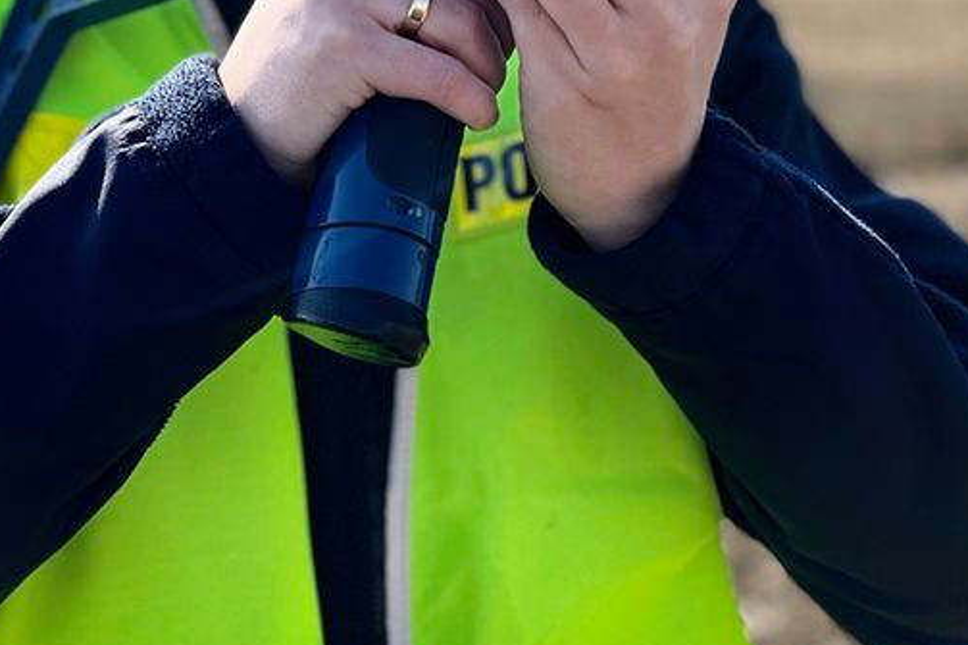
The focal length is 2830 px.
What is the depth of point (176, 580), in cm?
109.1
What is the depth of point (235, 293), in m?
0.99
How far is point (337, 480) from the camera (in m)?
1.10
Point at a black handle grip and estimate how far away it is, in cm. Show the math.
Position in the image: (376, 233)
Opposite edges: (349, 355), (407, 101)
Size in the image = sqrt((407 - 349)^2 + (355 - 101)^2) = 261 px
Physical size ≈ 8.8 cm
Distance from the camera = focal length * physical size / size in the image = 2830 * 8.8 / 261 = 95.4 cm
